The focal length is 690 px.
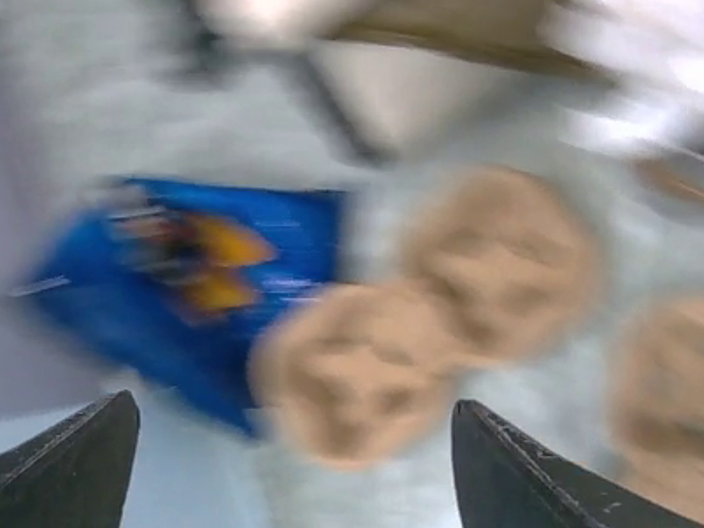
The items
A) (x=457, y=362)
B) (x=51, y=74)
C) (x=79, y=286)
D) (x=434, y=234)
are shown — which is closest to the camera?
(x=79, y=286)

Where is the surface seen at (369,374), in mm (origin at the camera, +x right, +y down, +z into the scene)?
(12, 75, 460)

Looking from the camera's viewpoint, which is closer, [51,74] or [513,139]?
[513,139]

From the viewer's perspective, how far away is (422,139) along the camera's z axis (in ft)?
1.572

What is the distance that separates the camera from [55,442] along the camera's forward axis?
0.105 metres

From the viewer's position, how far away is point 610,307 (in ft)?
1.455

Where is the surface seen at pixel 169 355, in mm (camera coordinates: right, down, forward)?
(-104, 52, 385)

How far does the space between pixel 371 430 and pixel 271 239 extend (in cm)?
14.4

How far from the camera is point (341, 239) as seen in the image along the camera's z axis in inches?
19.35

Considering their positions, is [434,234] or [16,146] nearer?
[434,234]

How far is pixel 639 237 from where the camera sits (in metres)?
0.442

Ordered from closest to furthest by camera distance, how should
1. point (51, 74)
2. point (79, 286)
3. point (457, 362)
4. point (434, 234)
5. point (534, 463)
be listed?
point (534, 463) < point (79, 286) < point (457, 362) < point (434, 234) < point (51, 74)

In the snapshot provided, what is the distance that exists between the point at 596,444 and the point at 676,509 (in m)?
0.065

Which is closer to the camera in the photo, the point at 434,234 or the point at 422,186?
the point at 434,234

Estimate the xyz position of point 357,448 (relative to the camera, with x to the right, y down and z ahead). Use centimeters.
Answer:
(0.3, 11.7, 42.9)

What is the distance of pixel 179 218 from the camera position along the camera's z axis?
448mm

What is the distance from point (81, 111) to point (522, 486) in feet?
1.879

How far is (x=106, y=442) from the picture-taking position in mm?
124

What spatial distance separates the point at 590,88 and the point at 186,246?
0.926 ft

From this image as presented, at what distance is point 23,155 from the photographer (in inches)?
23.52

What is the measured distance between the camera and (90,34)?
58.4cm

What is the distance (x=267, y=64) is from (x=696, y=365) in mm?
362

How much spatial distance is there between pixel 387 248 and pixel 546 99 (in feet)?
0.470
